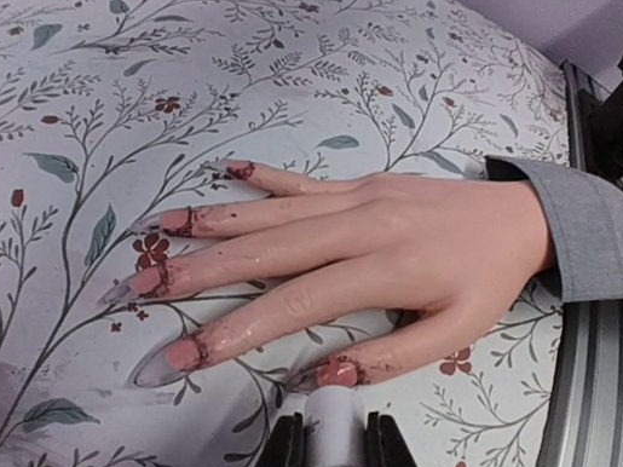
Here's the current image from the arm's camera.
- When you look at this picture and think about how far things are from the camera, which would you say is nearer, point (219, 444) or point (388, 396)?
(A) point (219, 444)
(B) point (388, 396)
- A
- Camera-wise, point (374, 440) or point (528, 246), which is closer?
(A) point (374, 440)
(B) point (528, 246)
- A
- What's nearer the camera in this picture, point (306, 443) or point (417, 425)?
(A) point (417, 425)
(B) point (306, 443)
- B
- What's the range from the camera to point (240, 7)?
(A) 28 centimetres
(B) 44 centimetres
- A
